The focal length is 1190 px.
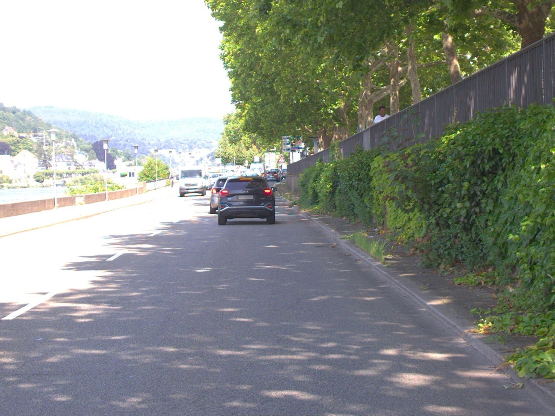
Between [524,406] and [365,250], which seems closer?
[524,406]

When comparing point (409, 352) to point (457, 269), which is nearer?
point (409, 352)

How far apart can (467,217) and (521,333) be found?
5.18 m

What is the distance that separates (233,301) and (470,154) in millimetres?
3308

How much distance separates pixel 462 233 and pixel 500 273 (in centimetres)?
81

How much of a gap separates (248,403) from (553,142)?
15.9 ft

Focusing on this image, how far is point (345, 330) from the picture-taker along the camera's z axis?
455 inches

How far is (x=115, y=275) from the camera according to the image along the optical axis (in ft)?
60.1

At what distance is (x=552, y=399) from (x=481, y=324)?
3.58 metres

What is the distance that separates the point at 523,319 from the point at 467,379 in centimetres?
259

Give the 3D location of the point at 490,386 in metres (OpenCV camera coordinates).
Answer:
(1.52, 1.27, 8.50)

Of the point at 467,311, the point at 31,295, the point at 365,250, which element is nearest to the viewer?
the point at 467,311

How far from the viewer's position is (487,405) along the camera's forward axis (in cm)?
794

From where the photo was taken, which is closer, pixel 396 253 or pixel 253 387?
pixel 253 387

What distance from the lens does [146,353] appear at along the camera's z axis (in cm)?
1016

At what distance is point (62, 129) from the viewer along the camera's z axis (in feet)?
196

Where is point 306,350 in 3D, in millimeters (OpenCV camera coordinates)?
(251, 1214, 10208)

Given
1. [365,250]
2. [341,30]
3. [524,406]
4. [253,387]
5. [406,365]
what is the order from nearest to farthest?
[524,406]
[253,387]
[406,365]
[365,250]
[341,30]

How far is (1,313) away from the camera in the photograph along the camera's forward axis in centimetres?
1319

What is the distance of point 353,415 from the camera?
7.55 meters

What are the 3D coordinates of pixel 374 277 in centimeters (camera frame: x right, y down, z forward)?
(143, 102, 1757)

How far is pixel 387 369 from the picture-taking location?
9232mm

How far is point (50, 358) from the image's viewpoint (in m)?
9.81
